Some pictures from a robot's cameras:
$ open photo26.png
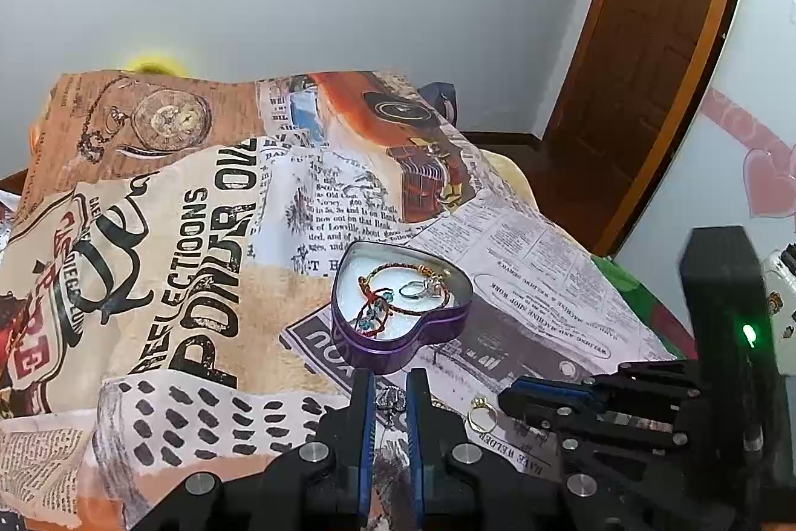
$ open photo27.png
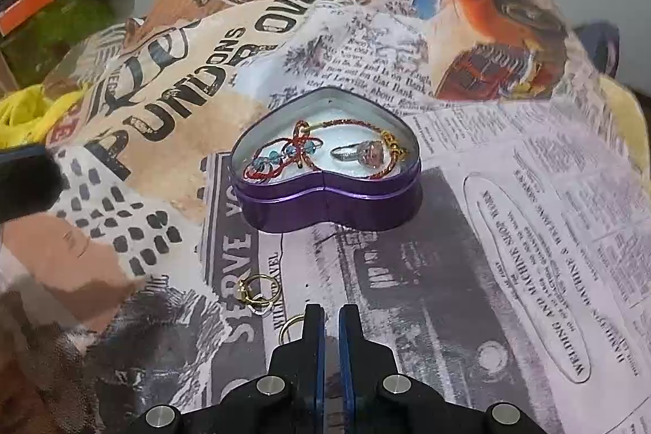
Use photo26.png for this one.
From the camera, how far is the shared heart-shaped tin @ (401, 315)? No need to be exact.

The shared heart-shaped tin @ (401, 315) sits about 0.25 meters away.

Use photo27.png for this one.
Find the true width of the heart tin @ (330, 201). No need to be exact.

Probably around 0.10 meters.

